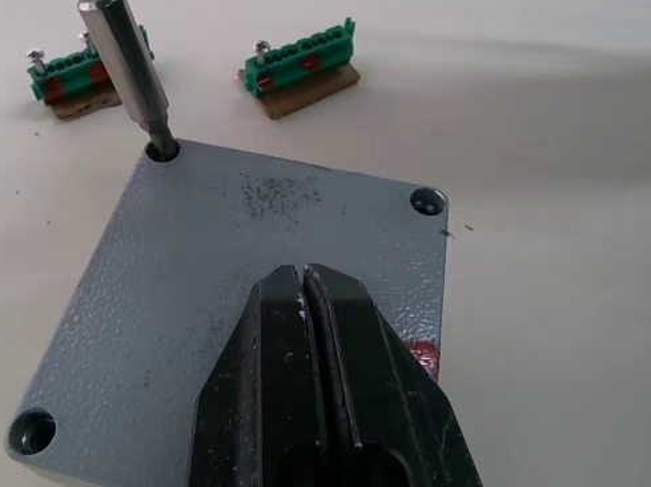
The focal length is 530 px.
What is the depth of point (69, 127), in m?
0.202
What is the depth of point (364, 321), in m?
0.078
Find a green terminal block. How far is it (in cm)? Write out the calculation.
Position in the image: (328, 49)
Edge pixels: (244, 81), (352, 39)
Apparent span = sqrt((352 - 244)^2 + (81 - 39)^2) = 116 px
Real span: about 4.6 cm
Distance = focal length * real span / apparent span = 530 * 4.6 / 116 = 21.0 cm
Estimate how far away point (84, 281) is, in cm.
10.1
